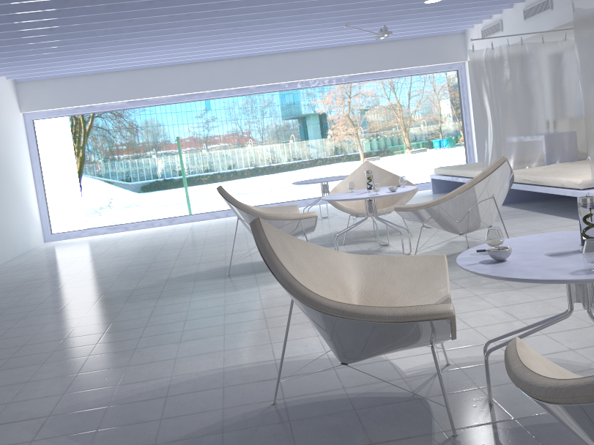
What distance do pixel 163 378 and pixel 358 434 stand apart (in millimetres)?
1202

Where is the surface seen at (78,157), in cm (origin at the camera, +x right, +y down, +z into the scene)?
(-390, -116, 1162)

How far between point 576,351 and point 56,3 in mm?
5032

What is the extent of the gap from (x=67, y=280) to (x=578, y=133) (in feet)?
19.8

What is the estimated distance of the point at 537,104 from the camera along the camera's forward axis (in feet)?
25.2

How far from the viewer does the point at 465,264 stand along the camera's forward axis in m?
2.26

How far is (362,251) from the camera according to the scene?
5.80 m

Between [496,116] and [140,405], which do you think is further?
[496,116]

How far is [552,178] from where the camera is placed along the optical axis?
6.15 m

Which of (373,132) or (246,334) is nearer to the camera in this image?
(246,334)

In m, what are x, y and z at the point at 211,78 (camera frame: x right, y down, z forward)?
(-1.32, -2.22, 9.99)

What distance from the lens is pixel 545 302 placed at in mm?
3530

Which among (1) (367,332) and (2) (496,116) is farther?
(2) (496,116)

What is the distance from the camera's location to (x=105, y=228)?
1019 cm

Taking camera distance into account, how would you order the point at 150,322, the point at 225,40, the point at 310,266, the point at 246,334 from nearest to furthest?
1. the point at 310,266
2. the point at 246,334
3. the point at 150,322
4. the point at 225,40

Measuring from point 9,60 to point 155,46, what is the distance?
1.77m

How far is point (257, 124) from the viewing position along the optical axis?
11.9 meters

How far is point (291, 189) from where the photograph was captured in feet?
39.7

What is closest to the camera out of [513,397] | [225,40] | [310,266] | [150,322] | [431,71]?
[513,397]

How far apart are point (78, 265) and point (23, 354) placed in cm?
347

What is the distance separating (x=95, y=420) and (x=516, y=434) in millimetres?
1658

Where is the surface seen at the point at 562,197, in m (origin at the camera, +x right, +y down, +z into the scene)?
(3.12, -0.29, 7.61)

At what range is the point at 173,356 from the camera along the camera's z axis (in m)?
3.45
